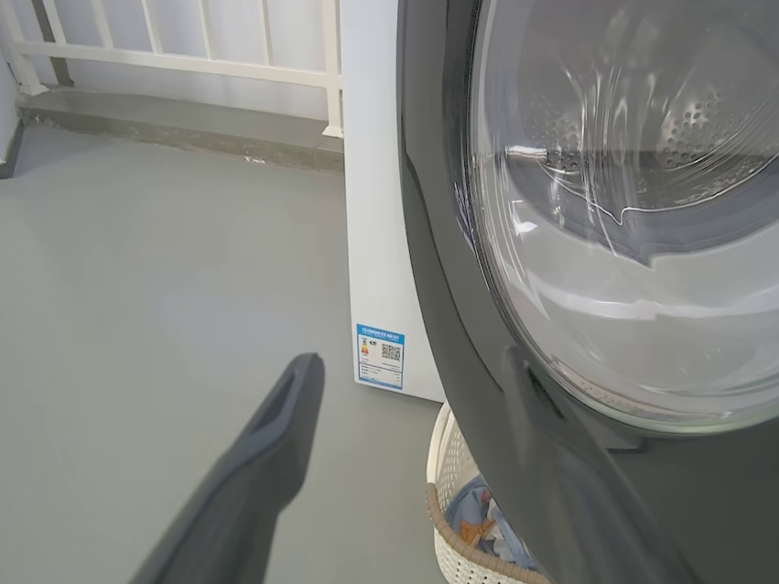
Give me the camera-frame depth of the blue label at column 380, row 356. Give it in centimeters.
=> 58.0 cm
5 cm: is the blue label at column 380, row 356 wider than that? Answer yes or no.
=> yes
